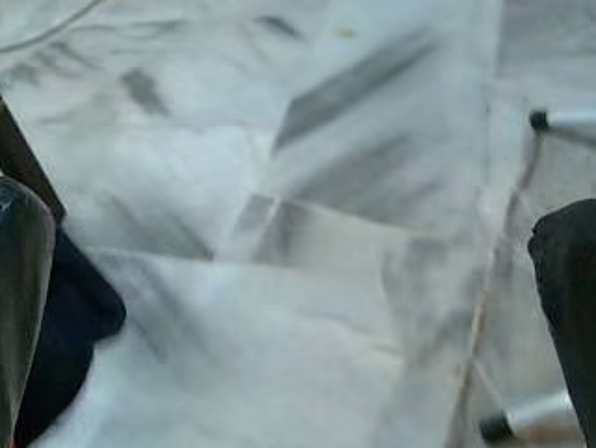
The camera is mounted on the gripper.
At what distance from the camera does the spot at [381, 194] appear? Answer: 1.09 m
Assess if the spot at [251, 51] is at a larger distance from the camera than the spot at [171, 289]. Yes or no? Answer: Yes
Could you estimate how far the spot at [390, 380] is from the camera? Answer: 0.90 m
